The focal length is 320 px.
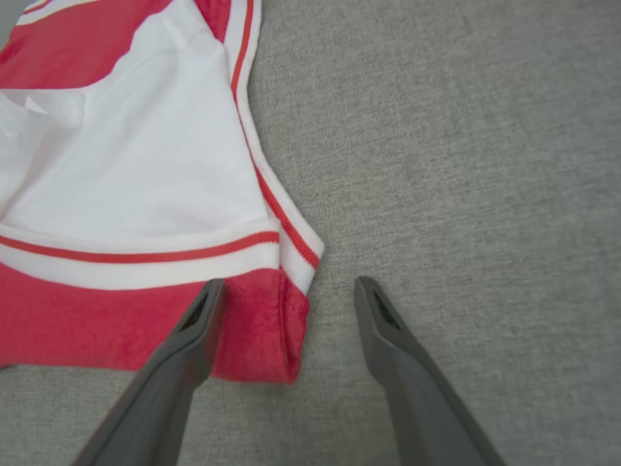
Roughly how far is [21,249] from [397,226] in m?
0.148

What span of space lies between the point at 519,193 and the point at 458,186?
0.016m

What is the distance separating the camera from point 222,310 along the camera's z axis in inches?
3.84

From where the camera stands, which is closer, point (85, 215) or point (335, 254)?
point (335, 254)

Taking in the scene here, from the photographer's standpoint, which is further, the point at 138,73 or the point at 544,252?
the point at 138,73

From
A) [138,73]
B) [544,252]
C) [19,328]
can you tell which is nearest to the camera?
[544,252]

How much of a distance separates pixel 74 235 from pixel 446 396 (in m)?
0.142

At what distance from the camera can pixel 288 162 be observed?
12.0cm

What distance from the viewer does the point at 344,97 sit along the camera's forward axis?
4.83 inches

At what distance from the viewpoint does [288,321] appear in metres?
0.098

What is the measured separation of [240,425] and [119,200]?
0.097 meters

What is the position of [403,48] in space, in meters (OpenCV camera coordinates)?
(0.034, -0.067, 0.123)

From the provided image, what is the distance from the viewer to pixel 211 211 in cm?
11.3

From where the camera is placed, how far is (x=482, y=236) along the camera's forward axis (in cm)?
9.6

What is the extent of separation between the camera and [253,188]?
11.2 cm

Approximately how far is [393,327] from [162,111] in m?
0.127

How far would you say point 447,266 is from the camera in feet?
0.315

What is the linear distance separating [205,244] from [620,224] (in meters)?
0.122

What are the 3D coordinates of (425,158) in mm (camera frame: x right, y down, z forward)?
(37, -24, 108)

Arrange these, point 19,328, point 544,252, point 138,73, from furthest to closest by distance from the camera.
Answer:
point 138,73
point 19,328
point 544,252

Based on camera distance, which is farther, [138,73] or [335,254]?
[138,73]

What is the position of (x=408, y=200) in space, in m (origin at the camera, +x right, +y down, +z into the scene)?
(0.031, -0.010, 0.105)

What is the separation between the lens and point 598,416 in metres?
0.077
